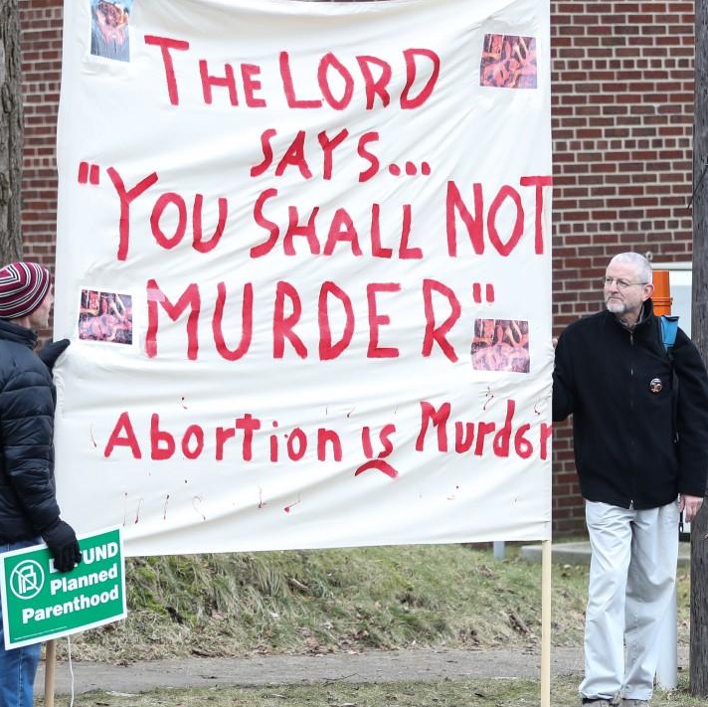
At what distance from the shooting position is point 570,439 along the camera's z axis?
95.6ft

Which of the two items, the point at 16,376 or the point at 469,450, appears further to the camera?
the point at 469,450

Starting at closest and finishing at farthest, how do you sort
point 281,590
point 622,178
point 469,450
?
point 469,450 < point 281,590 < point 622,178

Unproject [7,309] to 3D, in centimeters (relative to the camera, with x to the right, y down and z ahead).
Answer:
(-134, -17, 1275)

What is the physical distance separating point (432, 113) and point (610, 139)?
14.9 m

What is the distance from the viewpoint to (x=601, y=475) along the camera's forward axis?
14.7 metres

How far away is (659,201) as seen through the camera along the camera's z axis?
29636 millimetres

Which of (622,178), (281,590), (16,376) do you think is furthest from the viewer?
(622,178)

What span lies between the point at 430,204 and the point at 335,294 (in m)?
0.64

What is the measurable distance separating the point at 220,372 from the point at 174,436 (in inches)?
14.4

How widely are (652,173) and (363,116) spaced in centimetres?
1535

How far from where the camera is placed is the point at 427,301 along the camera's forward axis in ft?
48.0

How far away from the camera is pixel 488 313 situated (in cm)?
1480

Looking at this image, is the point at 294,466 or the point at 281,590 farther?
the point at 281,590

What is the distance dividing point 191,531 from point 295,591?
7075 mm

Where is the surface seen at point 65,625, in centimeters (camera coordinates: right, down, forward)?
(-113, 107, 1297)

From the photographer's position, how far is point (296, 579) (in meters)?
21.2

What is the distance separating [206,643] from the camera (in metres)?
19.4

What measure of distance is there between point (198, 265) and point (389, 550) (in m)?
9.38

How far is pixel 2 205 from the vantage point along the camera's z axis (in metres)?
21.0

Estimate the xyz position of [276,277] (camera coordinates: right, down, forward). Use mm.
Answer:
(-331, -325, 14232)

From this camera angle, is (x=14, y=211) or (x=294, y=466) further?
(x=14, y=211)

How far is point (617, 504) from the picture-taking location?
47.8ft
